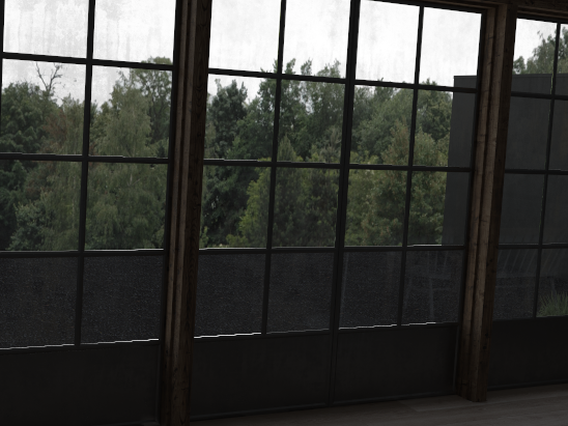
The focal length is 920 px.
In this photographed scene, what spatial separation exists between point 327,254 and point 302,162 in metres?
0.50

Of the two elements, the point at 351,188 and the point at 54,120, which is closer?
the point at 54,120

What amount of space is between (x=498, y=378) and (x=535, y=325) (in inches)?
15.3

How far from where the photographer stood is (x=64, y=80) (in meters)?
3.99

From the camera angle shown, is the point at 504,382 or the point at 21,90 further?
the point at 504,382

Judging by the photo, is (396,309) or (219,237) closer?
(219,237)

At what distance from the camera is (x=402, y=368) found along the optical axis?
16.5ft

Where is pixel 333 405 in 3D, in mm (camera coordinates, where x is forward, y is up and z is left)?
(4854, -1012, -260)

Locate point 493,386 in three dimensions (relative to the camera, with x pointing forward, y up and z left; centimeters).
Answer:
(536, -100, -121)

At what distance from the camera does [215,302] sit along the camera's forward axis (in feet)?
14.7

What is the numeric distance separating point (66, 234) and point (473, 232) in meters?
2.26

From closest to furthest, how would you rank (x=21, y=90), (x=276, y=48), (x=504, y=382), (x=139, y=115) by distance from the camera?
(x=21, y=90)
(x=139, y=115)
(x=276, y=48)
(x=504, y=382)

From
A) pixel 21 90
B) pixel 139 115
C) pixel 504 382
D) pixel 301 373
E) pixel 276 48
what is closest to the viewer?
pixel 21 90

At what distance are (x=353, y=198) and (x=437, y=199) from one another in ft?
1.76

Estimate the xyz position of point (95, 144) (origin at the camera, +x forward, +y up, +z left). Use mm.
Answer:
(4092, 309, 850)

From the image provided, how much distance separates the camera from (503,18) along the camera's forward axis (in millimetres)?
4914

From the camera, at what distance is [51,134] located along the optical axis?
157 inches

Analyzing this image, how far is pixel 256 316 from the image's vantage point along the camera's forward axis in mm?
4582

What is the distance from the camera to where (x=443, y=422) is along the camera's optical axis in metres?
4.74

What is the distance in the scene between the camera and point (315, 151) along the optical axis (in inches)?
182

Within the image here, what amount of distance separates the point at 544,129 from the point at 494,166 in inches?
21.2

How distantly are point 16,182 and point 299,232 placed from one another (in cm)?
144

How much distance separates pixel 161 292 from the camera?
433cm
